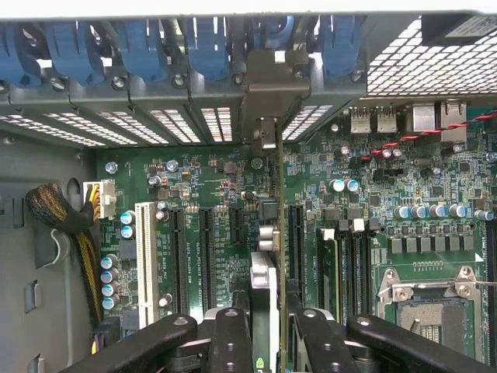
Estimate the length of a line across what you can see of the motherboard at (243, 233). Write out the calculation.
Physical span ≈ 28.0 cm
Endpoints: (100, 228), (491, 243)
Span in the image = sqrt((491 - 100)^2 + (243 - 228)^2) = 391 px
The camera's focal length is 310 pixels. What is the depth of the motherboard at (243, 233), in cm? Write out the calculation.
Distance from the camera = focal length * physical span / span in the image = 310 * 28.0 / 391 = 22.2 cm
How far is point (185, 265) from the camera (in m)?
0.212
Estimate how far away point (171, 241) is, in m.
0.211
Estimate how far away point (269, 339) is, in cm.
12.8
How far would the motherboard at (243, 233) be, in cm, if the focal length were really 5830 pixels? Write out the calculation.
Distance from the camera = focal length * physical span / span in the image = 5830 * 28.0 / 391 = 417.5 cm
